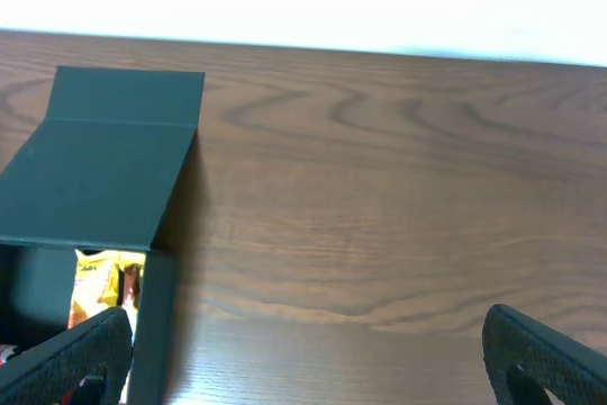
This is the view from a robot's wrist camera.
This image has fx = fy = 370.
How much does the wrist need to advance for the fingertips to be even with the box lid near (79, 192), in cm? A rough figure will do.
Estimated 28 cm.
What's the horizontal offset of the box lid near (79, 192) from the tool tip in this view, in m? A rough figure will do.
For the box lid near (79, 192): 0.24 m left.
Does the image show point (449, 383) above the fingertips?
No.
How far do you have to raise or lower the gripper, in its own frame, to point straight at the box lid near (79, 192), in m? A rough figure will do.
You'd move 0.08 m down.
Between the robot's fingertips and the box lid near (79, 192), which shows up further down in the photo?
The robot's fingertips are further down in the photo.
